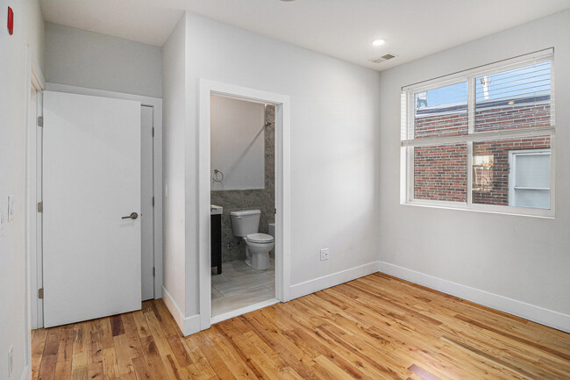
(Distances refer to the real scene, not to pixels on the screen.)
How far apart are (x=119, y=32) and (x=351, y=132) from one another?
2.66 m

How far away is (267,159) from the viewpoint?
16.0 feet

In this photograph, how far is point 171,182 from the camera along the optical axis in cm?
291

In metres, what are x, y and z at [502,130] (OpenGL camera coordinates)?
(2.13, 0.58, -2.94)

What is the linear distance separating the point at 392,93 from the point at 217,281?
10.6 ft

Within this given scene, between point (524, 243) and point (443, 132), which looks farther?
point (443, 132)

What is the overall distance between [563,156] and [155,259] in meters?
3.91

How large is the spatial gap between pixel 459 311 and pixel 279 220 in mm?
1945

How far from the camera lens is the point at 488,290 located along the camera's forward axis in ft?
9.86

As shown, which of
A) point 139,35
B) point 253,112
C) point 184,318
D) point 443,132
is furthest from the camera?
point 253,112

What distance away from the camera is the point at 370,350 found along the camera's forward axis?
2.26 m

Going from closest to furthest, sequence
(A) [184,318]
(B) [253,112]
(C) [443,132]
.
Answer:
(A) [184,318]
(C) [443,132]
(B) [253,112]

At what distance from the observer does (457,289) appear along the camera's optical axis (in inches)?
127

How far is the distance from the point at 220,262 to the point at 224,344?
160cm

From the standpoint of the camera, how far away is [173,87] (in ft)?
9.26

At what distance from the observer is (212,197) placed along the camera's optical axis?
14.4 ft

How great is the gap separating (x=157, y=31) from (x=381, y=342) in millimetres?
3360

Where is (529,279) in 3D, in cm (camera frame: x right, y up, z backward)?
(222, -81, -273)

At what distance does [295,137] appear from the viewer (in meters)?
3.18

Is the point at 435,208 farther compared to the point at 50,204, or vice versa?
the point at 435,208

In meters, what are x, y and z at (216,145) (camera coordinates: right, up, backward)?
(-1.02, 0.66, -4.47)

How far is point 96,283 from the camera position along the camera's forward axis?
2754mm

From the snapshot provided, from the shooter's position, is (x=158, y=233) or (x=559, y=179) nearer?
(x=559, y=179)
